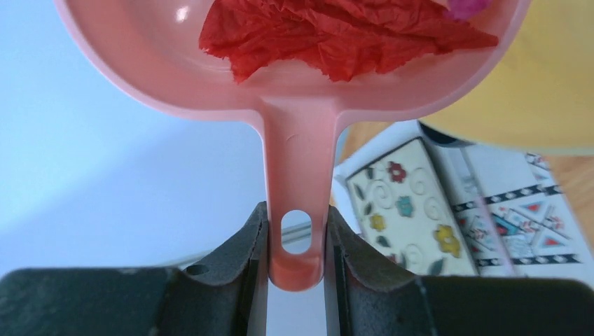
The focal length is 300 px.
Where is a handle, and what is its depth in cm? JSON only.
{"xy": [300, 132], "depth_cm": 10.7}
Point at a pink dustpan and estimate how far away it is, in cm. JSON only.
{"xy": [134, 36], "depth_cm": 10.3}
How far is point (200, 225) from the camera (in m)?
0.64
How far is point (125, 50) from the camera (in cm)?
10.1
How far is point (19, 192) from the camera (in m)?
0.43
